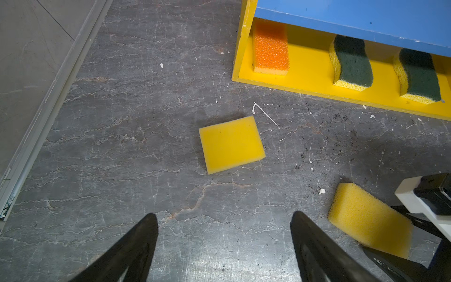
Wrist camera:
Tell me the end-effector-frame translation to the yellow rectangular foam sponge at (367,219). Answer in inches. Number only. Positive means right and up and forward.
(+9.1, -5.6, +4.1)

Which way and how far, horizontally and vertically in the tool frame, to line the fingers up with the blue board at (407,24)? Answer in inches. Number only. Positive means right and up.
(+9.6, +4.6)

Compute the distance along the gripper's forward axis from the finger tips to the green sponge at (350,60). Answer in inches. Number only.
11.3

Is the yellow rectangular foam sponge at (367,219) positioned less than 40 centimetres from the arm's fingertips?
Yes

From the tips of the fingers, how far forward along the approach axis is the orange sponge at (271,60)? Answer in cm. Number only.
27.6

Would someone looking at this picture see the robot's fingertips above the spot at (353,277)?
Yes

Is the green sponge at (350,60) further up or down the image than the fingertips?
Up

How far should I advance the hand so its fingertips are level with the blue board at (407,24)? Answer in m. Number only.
0.182

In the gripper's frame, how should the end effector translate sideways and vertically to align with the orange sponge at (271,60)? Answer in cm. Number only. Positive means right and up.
(+9.6, +7.0)

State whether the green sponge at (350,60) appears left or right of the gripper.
right

